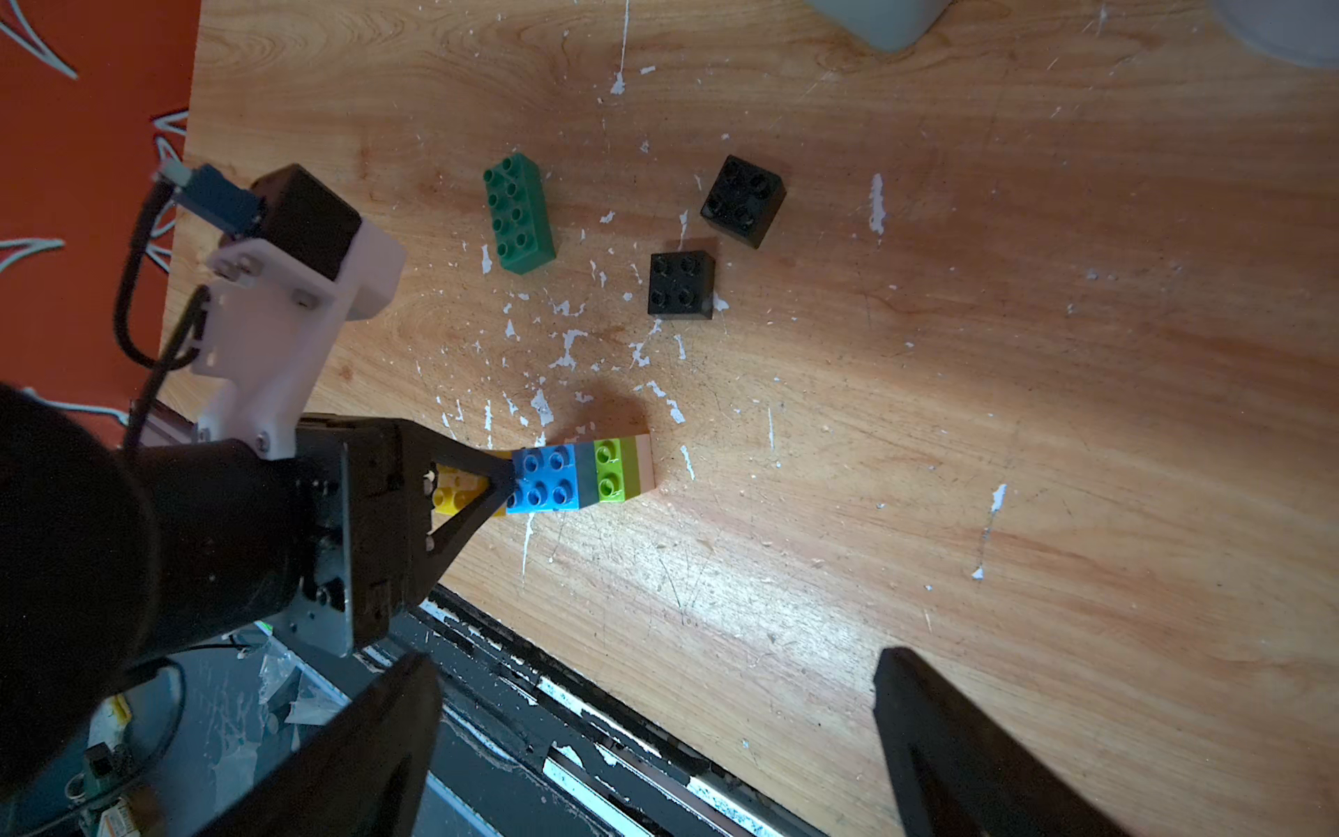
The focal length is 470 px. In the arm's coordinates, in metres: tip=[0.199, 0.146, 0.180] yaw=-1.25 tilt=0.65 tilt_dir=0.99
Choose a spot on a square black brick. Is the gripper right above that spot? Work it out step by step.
Square black brick: pixel (746, 196)
Where the gripper would land: (794, 520)
Offset right in the image ~ -0.020 m
Offset up in the image ~ 0.156 m
Image right, in the arm's axes = (cos(yaw), sin(yaw)) = (cos(-1.25), sin(-1.25)) = (0.315, -0.949)
Image up, in the arm's axes = (-sin(yaw), cos(yaw)) = (0.949, 0.315)
Move = offset right * image right + offset up * image up = -0.020 * (0.315, -0.949) + 0.156 * (0.949, 0.315) = (0.142, 0.068) m
Goal = tip + move = (0.199, 0.146) + (0.142, 0.068) = (0.341, 0.214) m
Distance to move = sqrt(0.142**2 + 0.068**2) = 0.157 m
Lined up (within 0.02 m)? 0.157 >= 0.02, so no
